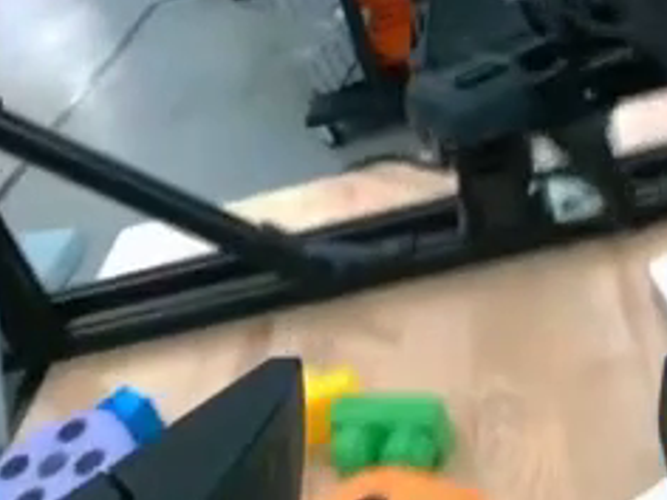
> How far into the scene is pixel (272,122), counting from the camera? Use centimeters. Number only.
300.2
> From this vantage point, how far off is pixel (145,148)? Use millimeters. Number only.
3177
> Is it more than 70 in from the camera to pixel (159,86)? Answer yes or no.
yes
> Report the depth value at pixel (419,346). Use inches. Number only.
22.8
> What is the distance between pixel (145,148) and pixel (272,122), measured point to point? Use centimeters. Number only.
48.4
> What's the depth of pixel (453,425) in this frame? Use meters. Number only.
0.510
